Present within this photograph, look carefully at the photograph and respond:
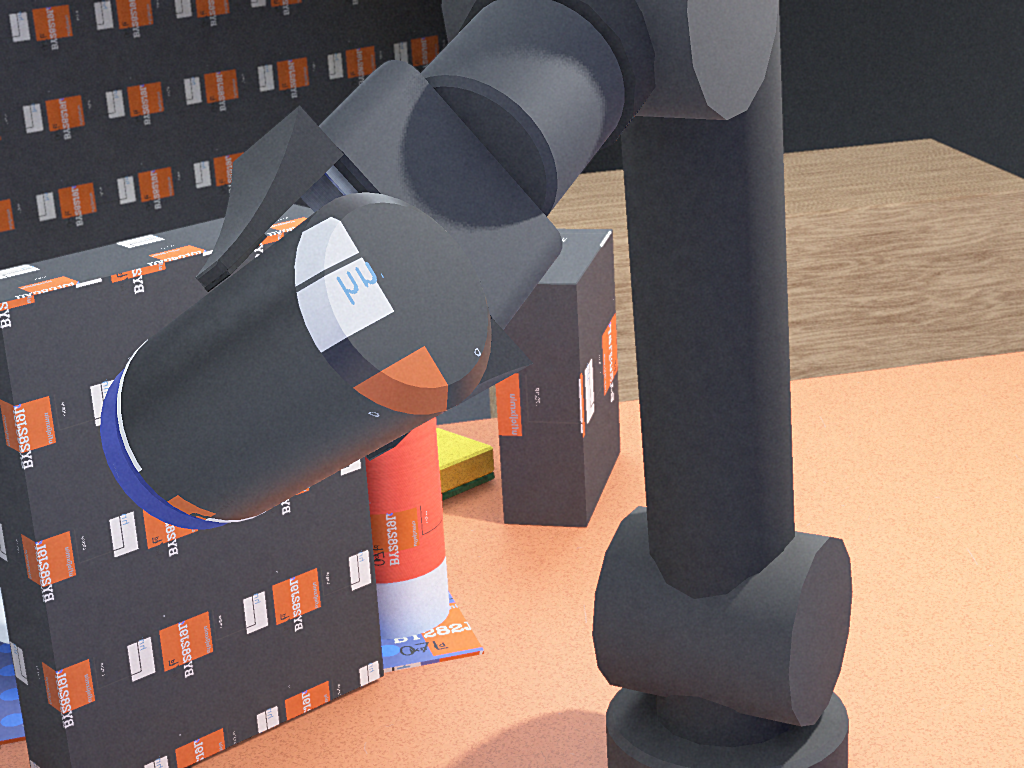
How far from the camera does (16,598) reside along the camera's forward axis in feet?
3.086

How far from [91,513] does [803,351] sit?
1.911 m

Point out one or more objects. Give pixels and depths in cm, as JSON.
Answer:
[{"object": "box", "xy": [563, 389], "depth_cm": 125.1}]

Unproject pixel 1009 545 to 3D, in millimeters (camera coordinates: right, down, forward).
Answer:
(347, 113, 1219)

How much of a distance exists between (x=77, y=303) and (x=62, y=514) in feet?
0.365

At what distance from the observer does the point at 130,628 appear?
3.119ft

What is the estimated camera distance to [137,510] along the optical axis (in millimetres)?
937

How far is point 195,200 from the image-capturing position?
4.510m

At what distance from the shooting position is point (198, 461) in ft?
1.798

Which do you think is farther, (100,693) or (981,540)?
(981,540)

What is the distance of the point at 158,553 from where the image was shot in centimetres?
95.2

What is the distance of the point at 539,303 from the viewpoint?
48.55 inches

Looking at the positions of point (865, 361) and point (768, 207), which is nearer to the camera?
point (768, 207)

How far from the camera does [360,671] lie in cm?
107.0

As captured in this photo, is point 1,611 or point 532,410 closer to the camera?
point 1,611

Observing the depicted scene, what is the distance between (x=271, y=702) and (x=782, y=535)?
1.080 feet

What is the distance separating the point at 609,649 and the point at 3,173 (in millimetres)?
3537

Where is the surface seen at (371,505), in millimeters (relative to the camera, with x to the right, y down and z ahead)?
(-88, 77, 1100)
